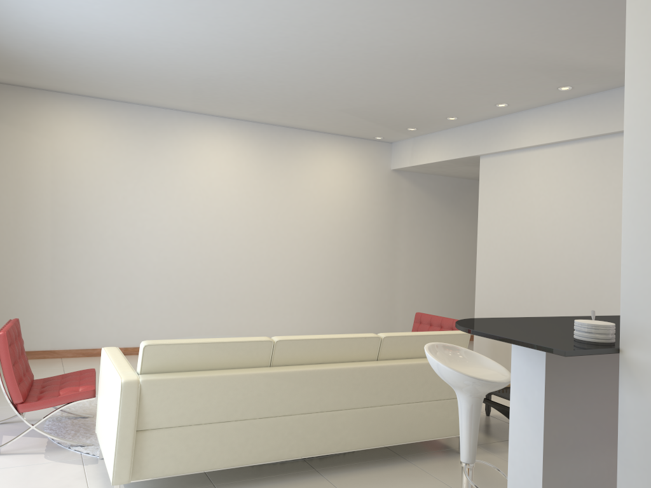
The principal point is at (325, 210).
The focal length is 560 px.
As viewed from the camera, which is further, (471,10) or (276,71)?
(276,71)

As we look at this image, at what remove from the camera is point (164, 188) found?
7344 millimetres

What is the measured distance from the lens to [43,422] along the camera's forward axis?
14.5 feet

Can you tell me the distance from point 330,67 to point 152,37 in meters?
1.62

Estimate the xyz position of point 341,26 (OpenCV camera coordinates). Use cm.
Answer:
(12, -142, 433)

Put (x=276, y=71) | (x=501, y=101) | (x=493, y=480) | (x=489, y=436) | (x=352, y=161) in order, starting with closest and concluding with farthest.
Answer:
(x=493, y=480) → (x=489, y=436) → (x=276, y=71) → (x=501, y=101) → (x=352, y=161)

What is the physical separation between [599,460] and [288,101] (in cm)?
512

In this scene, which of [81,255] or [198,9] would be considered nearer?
[198,9]

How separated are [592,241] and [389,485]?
348 centimetres

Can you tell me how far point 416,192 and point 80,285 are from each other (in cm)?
519

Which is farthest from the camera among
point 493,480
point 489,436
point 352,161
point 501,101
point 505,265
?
point 352,161

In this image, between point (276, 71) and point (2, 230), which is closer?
point (276, 71)

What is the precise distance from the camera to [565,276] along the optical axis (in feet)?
19.7

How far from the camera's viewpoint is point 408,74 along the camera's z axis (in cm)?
543

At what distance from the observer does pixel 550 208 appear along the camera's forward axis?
20.5 feet

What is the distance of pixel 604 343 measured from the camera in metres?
2.01

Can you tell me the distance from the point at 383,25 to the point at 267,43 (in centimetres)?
106

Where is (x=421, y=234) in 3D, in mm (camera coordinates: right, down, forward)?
(1567, 393, 9218)

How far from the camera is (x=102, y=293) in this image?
22.8 feet

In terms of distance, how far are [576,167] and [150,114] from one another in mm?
5161

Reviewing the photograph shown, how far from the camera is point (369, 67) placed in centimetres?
528

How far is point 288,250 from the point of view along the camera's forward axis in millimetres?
8127

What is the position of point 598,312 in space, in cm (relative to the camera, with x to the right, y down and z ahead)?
(273, 102, 563)
